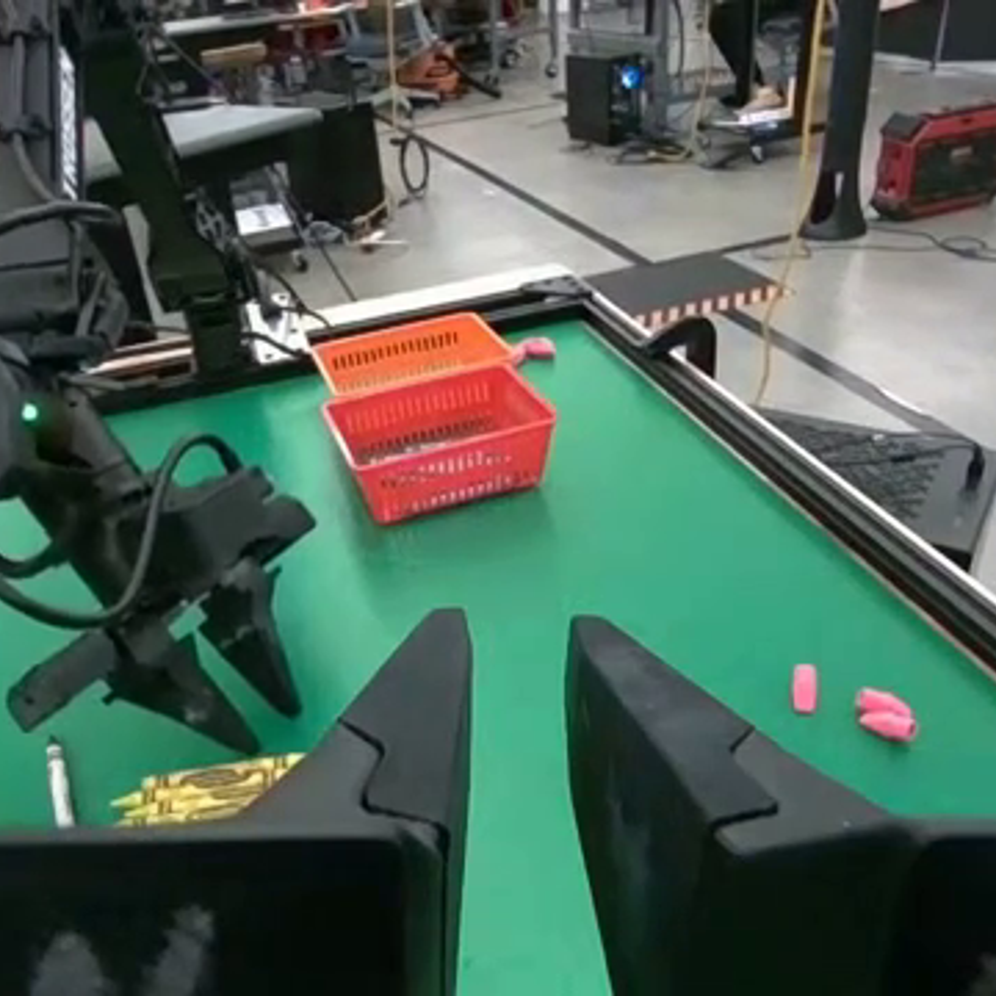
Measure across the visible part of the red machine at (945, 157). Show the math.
True size ~ 37.6 cm
Opposite edges: (940, 111), (952, 208)
Apparent size = sqrt((952 - 940)**2 + (208 - 111)**2) = 98 px
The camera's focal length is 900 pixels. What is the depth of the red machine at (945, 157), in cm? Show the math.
Depth = focal length * true size / apparent size = 900 * 37.6 / 98 = 345.3 cm
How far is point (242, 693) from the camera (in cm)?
51.0
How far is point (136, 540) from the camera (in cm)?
42.3
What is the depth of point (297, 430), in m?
0.767
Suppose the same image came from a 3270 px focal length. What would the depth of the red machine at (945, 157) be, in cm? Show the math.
Depth = focal length * true size / apparent size = 3270 * 37.6 / 98 = 1254.6 cm
